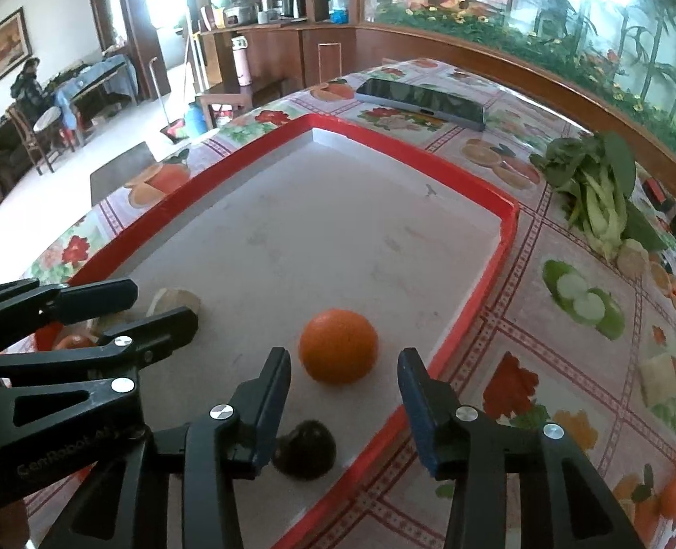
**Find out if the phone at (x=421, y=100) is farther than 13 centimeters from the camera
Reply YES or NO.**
YES

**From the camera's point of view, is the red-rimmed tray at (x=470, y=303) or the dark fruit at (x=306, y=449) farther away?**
The farther one is the red-rimmed tray.

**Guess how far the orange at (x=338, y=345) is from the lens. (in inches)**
5.0 inches.

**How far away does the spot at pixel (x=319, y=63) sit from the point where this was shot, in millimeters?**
Estimated at 1134 millimeters.

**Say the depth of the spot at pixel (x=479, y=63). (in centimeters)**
The spot at pixel (x=479, y=63) sits about 81.8 centimeters away.

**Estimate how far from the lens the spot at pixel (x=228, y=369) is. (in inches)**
The spot at pixel (x=228, y=369) sits about 5.7 inches away.

